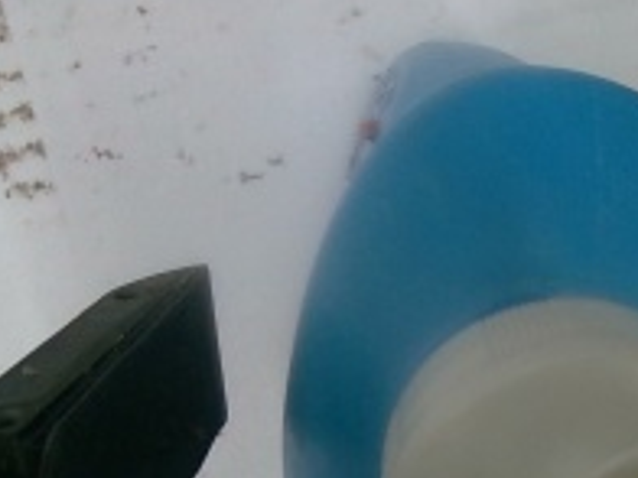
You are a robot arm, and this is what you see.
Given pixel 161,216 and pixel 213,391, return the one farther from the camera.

pixel 161,216

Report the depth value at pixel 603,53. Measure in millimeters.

245

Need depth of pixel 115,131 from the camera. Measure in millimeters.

256

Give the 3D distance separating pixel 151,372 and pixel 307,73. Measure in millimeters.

182

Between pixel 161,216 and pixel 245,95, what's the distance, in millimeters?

51

